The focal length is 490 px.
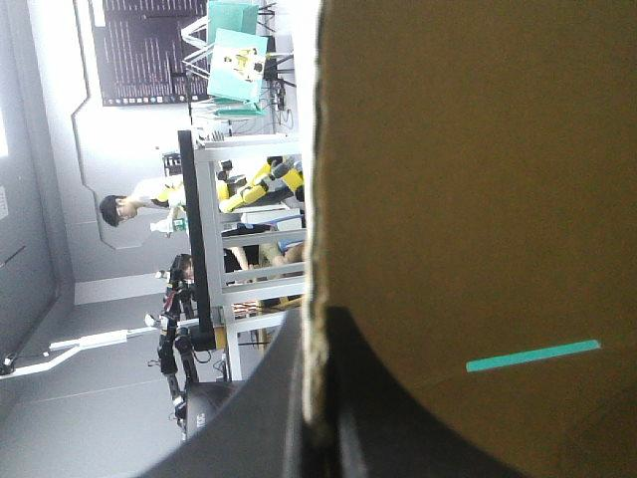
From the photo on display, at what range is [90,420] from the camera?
3.92 m

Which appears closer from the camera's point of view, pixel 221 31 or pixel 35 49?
pixel 221 31

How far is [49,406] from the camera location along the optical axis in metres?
4.12

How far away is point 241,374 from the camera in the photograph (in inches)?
84.31

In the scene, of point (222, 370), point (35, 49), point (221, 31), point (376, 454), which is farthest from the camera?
point (35, 49)

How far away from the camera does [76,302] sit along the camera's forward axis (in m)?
5.78

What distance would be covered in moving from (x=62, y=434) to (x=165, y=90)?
11.615ft

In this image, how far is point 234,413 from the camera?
0.07m

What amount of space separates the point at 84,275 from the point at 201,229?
4.51 m

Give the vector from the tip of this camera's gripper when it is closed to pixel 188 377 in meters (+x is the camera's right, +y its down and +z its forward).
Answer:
(-0.531, 0.657, 1.961)

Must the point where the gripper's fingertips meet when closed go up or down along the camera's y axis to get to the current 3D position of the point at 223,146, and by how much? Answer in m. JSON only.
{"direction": "up", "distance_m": 0.306}

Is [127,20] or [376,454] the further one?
[127,20]

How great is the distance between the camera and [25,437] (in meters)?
3.80

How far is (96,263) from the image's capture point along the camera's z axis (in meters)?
5.78

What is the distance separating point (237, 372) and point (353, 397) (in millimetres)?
2181

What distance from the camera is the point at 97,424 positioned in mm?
3865

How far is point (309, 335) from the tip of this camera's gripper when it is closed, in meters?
0.02

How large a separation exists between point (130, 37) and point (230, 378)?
14.637 feet

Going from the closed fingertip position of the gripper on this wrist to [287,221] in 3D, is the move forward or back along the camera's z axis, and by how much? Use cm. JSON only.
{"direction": "forward", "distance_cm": 352.2}

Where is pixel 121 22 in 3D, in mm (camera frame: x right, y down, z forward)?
(-2063, -2057, 5321)

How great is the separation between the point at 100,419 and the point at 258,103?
2762 mm

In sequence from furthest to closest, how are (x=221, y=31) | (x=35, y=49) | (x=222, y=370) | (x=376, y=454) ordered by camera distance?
1. (x=35, y=49)
2. (x=221, y=31)
3. (x=222, y=370)
4. (x=376, y=454)

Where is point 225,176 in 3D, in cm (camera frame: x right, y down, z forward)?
(-64.2, -27.0, 353.8)

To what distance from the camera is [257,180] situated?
11.227 ft

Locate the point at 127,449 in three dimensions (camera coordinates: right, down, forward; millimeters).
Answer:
(-1349, 1703, 3595)

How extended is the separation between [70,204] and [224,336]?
4303 millimetres

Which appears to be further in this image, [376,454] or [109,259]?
[109,259]
